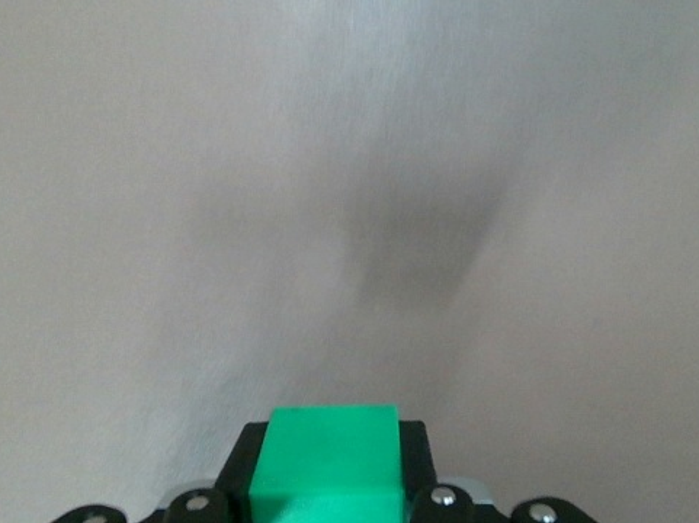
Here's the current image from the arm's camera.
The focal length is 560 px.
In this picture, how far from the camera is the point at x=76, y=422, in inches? 9.9 inches
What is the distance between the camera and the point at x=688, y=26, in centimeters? 20.9 centimeters
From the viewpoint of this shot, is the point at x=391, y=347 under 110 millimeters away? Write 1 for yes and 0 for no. 0
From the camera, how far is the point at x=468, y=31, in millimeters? 212 millimeters
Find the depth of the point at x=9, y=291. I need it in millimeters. 238 millimeters
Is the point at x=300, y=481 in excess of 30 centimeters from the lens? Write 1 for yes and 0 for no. 0
